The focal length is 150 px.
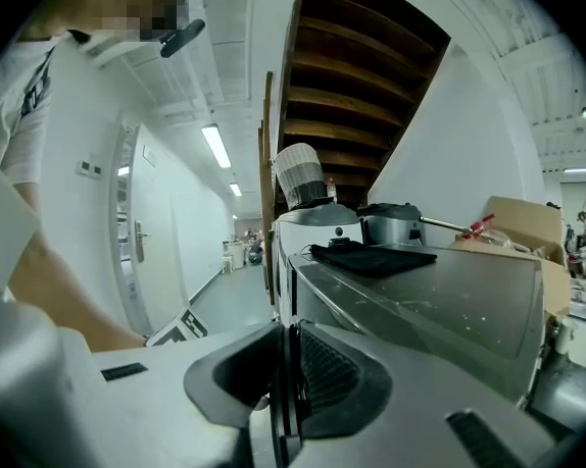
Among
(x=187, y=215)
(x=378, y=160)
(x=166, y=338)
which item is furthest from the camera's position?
(x=187, y=215)

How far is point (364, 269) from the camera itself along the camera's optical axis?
0.884 feet

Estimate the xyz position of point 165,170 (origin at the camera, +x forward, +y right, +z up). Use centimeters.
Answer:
(147.4, -150.7, 78.3)

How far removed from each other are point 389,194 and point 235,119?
7.433 ft

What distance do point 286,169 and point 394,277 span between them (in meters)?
1.020

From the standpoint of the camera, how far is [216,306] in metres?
1.915

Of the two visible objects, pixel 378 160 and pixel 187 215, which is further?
pixel 187 215

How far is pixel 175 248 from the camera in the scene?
1669 mm

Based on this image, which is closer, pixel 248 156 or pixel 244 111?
pixel 244 111

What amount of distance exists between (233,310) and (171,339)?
1981 millimetres

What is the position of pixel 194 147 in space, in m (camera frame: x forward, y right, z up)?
(2.263, -1.713, 1.551)

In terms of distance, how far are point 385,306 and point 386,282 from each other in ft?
0.281

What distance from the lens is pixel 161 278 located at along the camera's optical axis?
1254 millimetres

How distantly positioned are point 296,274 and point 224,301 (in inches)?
87.33

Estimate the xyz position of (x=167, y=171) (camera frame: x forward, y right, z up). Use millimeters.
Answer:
(1524, -1521, 789)

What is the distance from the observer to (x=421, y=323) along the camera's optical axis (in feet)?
0.337

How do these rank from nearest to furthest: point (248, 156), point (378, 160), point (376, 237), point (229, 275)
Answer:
point (376, 237)
point (378, 160)
point (248, 156)
point (229, 275)

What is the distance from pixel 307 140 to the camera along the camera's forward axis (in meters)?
1.323

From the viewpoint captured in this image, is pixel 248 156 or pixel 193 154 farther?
pixel 248 156

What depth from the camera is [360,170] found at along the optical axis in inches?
68.61

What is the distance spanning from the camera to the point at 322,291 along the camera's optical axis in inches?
8.44

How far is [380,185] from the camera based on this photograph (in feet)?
5.904

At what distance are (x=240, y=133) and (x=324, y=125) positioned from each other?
1.554 meters
